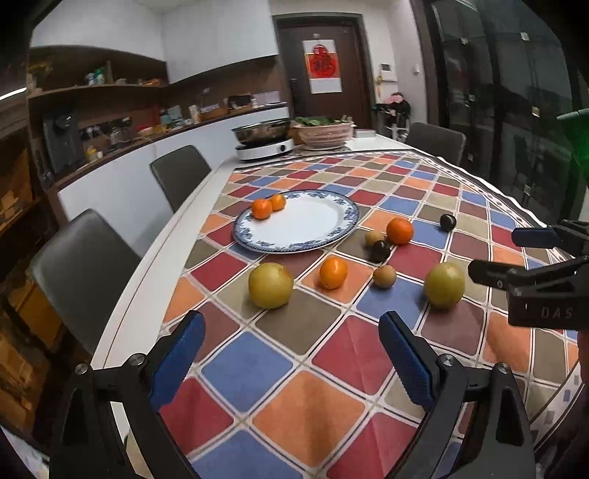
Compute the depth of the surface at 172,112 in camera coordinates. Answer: 70.1 inches
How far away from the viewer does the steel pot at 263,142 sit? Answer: 32.4 inches
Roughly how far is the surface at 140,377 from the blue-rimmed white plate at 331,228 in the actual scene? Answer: 12.8 inches
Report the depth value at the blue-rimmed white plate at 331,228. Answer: 13.8 inches
